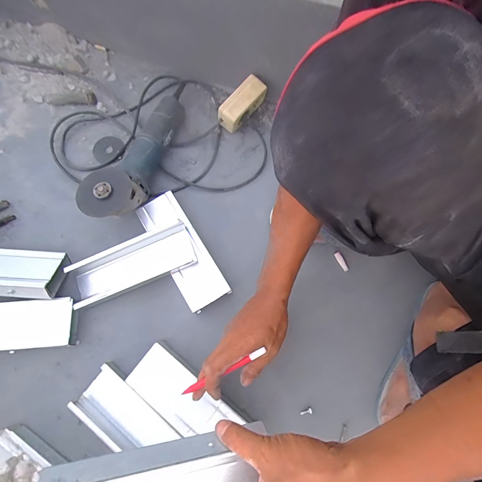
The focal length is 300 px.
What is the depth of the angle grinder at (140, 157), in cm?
57.1
